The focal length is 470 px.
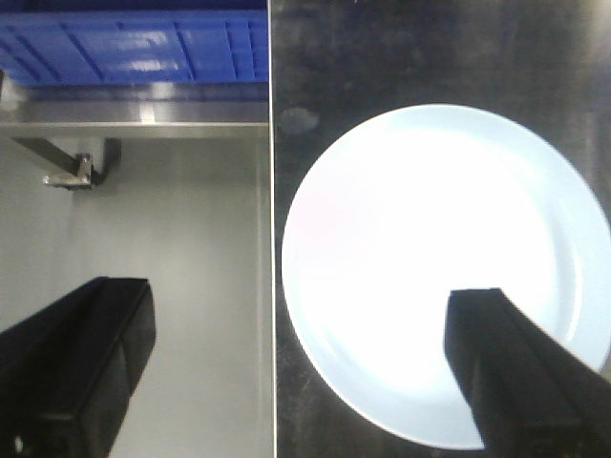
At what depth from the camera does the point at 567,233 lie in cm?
28.0

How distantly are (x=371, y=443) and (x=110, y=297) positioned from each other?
19.4 centimetres

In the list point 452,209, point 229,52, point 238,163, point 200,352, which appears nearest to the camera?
point 452,209

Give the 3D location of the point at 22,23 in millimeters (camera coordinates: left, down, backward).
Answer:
(321, -220, -573)

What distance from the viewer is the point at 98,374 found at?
8.7 centimetres

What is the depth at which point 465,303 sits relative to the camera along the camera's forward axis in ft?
0.357

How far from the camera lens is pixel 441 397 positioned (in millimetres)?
255

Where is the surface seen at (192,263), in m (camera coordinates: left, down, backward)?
(0.222, 0.126, -1.060)

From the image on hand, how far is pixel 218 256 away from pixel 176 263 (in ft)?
0.308

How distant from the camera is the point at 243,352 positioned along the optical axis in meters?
1.012

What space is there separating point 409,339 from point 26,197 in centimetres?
108.2

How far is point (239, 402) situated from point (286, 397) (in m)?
0.798

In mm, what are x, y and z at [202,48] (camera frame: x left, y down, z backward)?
(119, -214, -641)

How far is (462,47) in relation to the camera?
12.08 inches

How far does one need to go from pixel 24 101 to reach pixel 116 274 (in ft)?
1.508

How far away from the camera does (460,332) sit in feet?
0.348

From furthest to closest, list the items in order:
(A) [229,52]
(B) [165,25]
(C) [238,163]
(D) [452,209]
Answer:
1. (C) [238,163]
2. (A) [229,52]
3. (B) [165,25]
4. (D) [452,209]

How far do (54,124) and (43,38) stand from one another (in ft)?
0.459

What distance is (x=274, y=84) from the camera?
298 mm

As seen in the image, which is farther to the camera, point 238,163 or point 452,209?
point 238,163

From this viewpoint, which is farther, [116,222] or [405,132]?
[116,222]

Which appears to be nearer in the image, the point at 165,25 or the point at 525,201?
the point at 525,201

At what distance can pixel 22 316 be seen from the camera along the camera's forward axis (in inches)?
40.62
